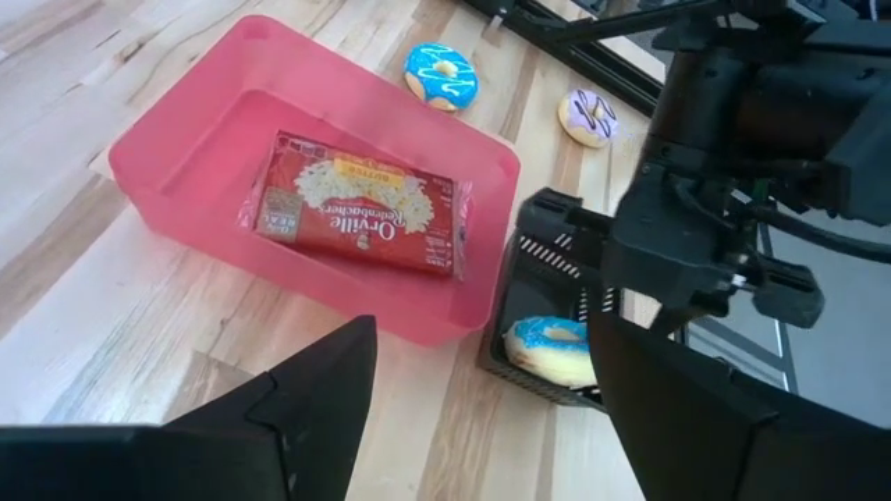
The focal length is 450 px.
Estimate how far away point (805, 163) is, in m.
0.19
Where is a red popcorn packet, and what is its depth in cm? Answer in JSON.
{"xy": [357, 208], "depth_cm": 36.8}
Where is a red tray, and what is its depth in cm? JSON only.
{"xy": [270, 84], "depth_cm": 39.9}
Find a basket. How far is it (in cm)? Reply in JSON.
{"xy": [543, 287], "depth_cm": 43.6}
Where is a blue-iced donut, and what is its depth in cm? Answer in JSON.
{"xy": [440, 75], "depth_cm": 47.5}
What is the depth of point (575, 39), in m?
0.63
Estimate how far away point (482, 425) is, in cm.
34.6
